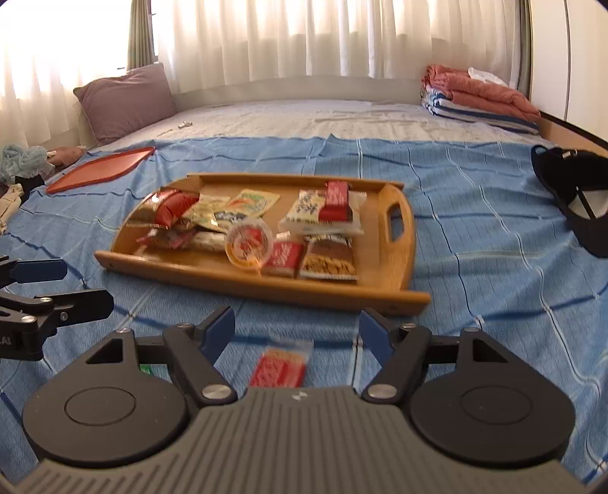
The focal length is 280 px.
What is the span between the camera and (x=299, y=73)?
137.1 centimetres

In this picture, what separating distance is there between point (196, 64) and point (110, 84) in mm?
570

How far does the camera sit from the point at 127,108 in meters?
1.190

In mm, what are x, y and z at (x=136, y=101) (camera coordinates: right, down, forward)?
(-908, -781, 1234)

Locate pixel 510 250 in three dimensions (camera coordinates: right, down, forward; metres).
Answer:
(0.257, 0.009, 0.278)

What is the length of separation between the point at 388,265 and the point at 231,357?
0.550 feet

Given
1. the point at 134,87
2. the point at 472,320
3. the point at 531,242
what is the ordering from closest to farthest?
the point at 472,320 < the point at 531,242 < the point at 134,87

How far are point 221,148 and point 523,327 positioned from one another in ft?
2.298

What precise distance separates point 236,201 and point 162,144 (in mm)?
557

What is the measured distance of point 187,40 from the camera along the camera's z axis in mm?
1316

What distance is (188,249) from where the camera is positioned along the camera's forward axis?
0.311 meters

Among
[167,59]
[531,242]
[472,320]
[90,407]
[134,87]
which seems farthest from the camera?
[167,59]

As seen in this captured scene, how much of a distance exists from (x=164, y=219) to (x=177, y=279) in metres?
0.071

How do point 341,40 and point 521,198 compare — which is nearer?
point 521,198

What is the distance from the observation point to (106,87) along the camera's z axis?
1.036 metres

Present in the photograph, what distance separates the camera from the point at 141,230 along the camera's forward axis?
337mm

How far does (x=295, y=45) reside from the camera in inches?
50.31

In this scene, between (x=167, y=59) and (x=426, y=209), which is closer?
(x=426, y=209)

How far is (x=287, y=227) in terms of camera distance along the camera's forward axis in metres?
0.302

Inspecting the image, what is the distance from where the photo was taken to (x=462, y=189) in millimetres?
409

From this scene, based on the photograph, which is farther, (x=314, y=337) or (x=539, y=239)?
(x=539, y=239)

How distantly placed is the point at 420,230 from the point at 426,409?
32.1 cm

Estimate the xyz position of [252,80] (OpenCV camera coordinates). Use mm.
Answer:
(-277, -931, 1429)
